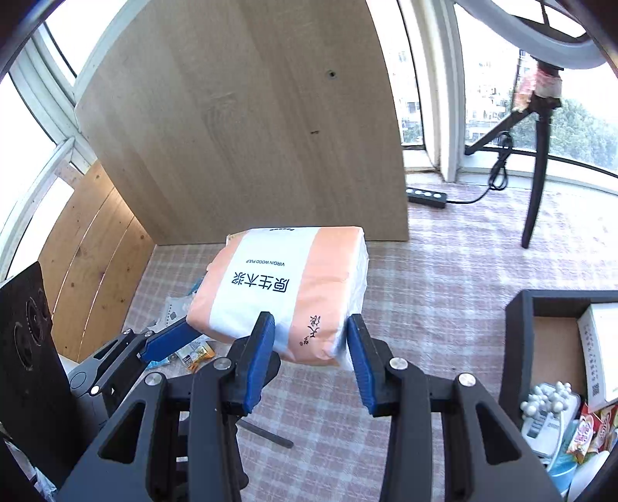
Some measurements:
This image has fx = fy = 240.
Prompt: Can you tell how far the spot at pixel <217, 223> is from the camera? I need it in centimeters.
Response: 36.2

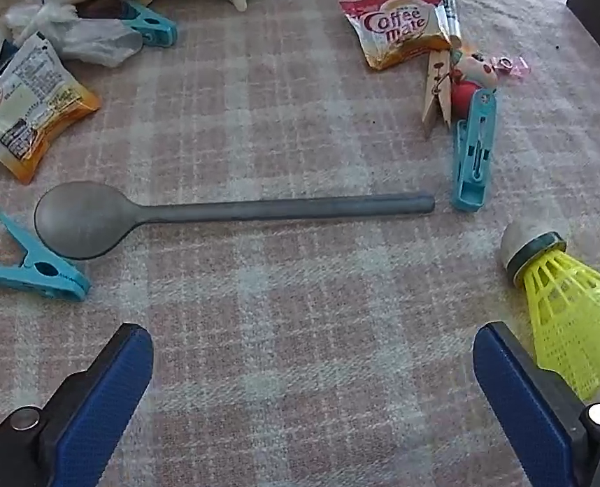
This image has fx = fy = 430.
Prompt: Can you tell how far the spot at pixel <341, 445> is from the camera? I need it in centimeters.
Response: 13.6

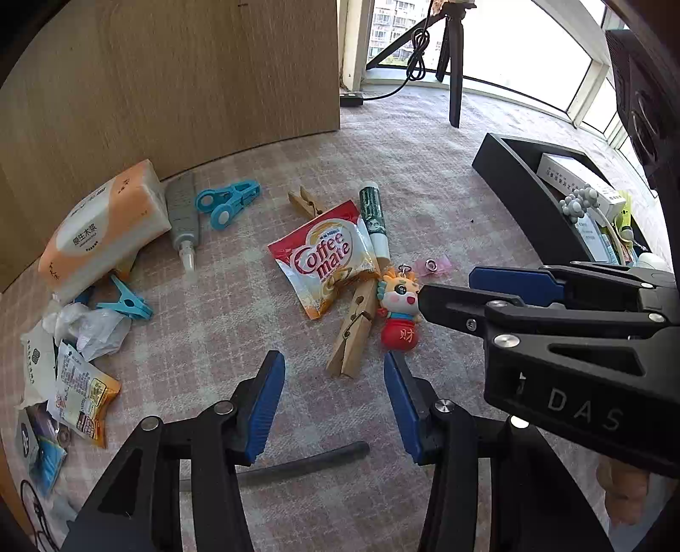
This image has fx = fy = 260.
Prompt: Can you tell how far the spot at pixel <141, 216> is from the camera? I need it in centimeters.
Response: 13.0

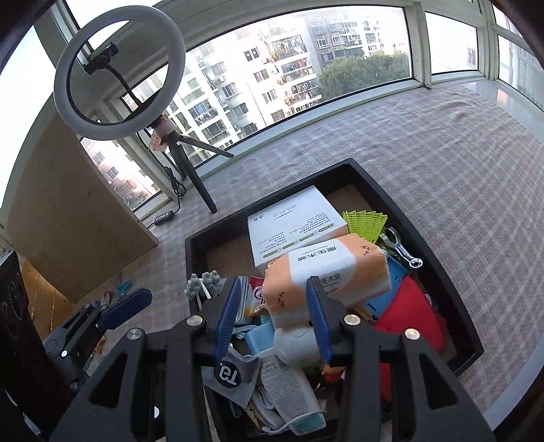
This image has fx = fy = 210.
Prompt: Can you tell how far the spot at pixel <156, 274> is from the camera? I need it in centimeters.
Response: 39.6

